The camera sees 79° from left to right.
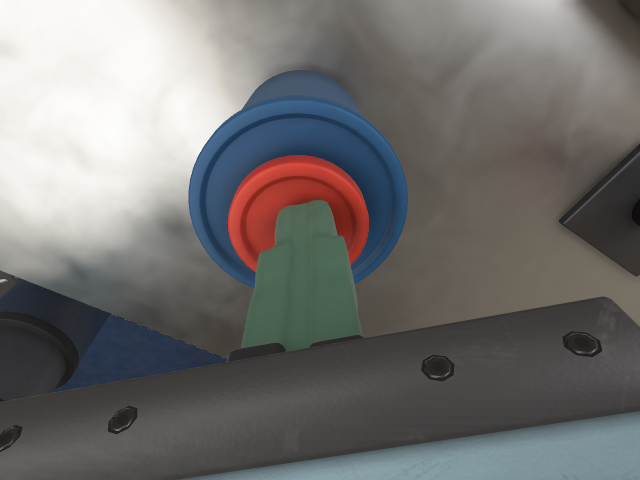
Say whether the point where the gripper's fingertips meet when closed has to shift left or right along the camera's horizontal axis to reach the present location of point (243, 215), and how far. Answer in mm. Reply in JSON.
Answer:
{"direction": "left", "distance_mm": 25}

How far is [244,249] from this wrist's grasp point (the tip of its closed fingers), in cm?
2.9

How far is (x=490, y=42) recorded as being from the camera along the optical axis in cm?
24.4

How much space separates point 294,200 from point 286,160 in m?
0.02

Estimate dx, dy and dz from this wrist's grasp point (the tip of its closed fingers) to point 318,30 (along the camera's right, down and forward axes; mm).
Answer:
(4, -122, 85)

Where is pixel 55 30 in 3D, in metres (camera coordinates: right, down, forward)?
(-0.159, -0.126, 0.233)

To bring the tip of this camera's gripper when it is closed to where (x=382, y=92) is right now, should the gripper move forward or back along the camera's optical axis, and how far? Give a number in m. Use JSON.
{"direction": "forward", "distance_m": 0.104}

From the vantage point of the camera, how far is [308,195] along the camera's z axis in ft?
0.49

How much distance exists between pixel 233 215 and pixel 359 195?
4.9 cm

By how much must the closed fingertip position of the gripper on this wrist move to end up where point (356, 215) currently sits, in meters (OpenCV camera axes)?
(0.019, -0.004, -0.001)

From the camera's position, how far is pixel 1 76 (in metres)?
0.24

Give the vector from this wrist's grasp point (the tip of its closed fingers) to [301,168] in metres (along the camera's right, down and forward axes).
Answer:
(-0.002, -0.020, -0.012)

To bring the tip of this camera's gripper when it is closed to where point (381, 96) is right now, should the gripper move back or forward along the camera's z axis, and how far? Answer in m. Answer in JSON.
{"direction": "forward", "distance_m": 0.106}

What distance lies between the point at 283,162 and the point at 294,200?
0.051ft

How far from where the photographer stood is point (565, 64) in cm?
25.2

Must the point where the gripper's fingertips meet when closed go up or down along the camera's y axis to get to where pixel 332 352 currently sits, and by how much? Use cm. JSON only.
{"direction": "down", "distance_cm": 2.5}

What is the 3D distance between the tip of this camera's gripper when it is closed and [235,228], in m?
0.03

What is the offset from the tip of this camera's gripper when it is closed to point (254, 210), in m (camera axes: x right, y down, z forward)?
(-0.021, -0.006, -0.002)

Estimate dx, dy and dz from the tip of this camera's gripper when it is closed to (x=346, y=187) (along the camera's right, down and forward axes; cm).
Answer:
(1.5, -1.4, -0.7)

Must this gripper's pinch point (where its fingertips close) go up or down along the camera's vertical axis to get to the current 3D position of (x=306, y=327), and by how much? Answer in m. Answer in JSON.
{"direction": "down", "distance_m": 0.026}
